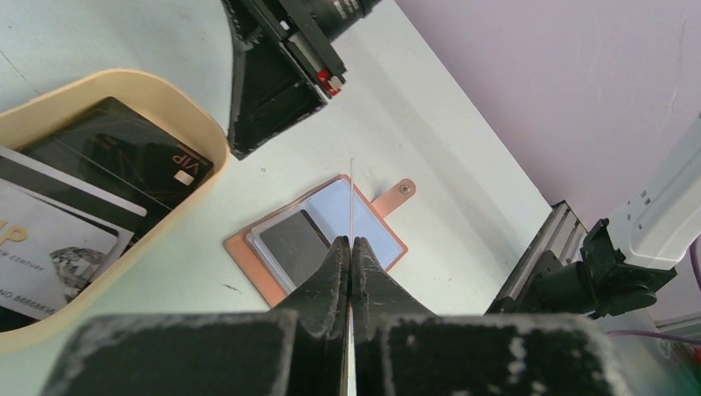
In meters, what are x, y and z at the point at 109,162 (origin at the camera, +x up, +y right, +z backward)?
(0.023, -0.155, -0.245)

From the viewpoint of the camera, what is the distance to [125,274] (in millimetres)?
238

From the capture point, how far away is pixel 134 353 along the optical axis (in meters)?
0.03

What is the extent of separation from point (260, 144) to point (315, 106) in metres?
0.05

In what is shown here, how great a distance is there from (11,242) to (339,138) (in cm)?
30.1

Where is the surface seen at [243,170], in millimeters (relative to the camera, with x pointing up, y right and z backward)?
(24, -93, -332)

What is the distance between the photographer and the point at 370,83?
53.8cm

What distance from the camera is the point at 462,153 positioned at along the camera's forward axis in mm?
594

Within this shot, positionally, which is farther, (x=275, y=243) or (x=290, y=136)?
(x=290, y=136)

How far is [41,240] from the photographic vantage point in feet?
0.67

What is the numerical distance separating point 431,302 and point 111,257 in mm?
286

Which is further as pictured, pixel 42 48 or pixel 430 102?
pixel 430 102

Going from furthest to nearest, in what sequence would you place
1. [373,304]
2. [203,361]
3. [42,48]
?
[42,48] > [373,304] > [203,361]

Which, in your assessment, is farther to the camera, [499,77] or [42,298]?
[499,77]

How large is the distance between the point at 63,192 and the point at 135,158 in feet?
0.16

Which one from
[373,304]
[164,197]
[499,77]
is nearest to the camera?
[373,304]

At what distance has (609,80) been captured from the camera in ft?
2.11

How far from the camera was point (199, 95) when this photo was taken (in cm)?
34.7

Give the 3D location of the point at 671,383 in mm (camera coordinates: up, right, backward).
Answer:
(-307, 532, -614)

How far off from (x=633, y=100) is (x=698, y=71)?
8.7 cm

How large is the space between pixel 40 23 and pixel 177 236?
19.9cm

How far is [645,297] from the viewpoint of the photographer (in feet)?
1.30

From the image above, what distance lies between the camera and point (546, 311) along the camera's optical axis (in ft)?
1.55
